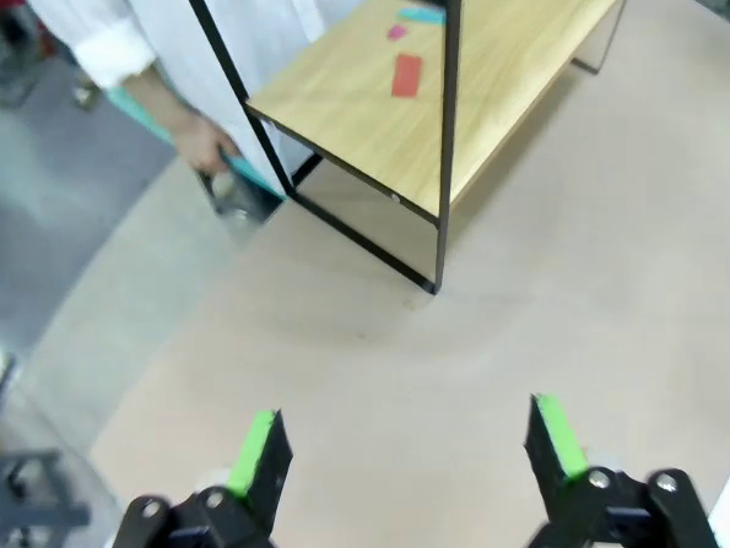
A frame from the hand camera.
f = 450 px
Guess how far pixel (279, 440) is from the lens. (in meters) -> The camera is 0.13 m from pixel (279, 440).
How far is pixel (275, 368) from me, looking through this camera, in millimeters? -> I'd say 437 mm.
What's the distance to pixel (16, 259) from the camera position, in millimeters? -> The camera is 1728 mm from pixel (16, 259).
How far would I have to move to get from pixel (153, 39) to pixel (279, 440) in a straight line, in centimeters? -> I get 56 cm.
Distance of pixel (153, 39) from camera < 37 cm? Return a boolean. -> false
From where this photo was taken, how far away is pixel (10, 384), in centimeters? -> Pixel (10, 384) sits about 150 cm away.
